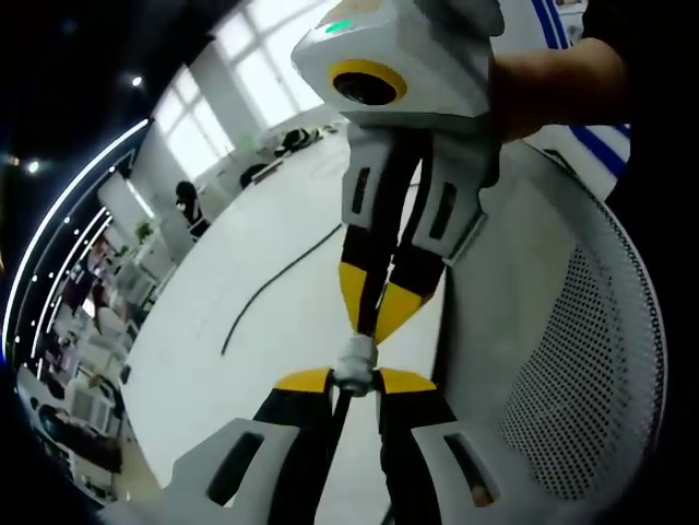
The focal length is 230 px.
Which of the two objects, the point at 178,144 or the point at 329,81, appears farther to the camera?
the point at 178,144

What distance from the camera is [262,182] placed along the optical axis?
3.965 feet

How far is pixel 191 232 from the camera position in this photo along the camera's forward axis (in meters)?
2.095

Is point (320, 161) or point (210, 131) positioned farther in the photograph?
point (210, 131)

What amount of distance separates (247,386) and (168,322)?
1.804ft

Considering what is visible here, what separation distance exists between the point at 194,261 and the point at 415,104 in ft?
3.489

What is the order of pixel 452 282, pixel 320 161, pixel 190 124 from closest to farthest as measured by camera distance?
pixel 452 282 < pixel 320 161 < pixel 190 124

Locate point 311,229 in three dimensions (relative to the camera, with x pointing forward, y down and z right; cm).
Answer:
(60.1, -9.4, -10.9)

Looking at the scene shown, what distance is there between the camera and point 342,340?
0.345m

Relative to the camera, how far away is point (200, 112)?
218.8 centimetres

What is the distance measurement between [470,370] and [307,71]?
31.5 cm

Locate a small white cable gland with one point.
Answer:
[355, 356]

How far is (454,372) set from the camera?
24.7 centimetres

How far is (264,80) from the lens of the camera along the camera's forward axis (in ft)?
5.833

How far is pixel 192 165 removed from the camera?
2981 mm

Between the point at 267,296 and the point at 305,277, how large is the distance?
0.334 feet

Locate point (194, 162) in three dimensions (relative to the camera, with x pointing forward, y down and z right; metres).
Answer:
(2.924, -1.713, -2.643)

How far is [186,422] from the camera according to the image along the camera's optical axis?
31.7cm
